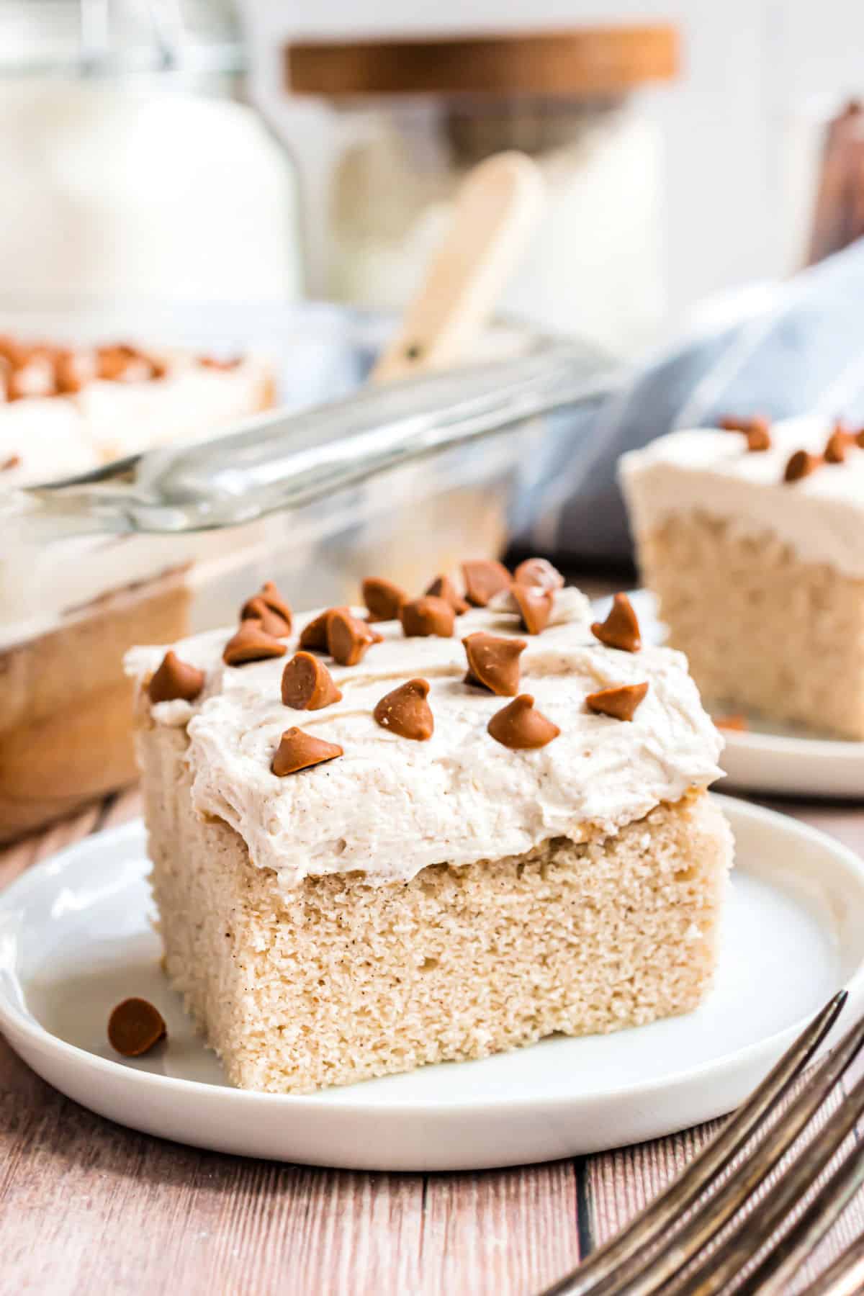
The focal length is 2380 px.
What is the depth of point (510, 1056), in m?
0.350
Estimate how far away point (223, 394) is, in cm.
51.4
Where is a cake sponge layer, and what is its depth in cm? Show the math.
Position in the image: (429, 939)
Edges: (165, 950), (714, 934)
Size in the image = √((714 − 165)² + (950 − 934)²) = 549 px
Actual size ≈ 8.0 cm
Depth = focal length × actual size ÷ size in the image = 2380 × 8.0 ÷ 549 = 34.7 cm
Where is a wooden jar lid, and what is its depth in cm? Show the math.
Position in the image: (491, 64)
Edges: (285, 68), (677, 56)
Size in the image = √((677 − 285)² + (68 − 56)²) = 392 px
Actual size ≈ 10.1 cm
Depth = focal length × actual size ÷ size in the image = 2380 × 10.1 ÷ 392 = 61.3 cm
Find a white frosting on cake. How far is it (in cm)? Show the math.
Position in the image: (443, 770)
Edges: (189, 759), (718, 739)
Size in the image = √((718 − 189)² + (759 − 739)²) = 529 px
Actual size ≈ 7.5 cm
Depth = focal length × actual size ÷ size in the image = 2380 × 7.5 ÷ 529 = 33.7 cm
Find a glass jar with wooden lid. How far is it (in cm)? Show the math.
Position in the image: (465, 123)
Edges: (294, 135), (659, 194)
Size in the image = √((659 − 294)² + (194 − 135)²) = 370 px
Actual size ≈ 9.9 cm
Depth = focal length × actual size ÷ size in the image = 2380 × 9.9 ÷ 370 = 63.7 cm
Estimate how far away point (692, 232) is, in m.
0.774
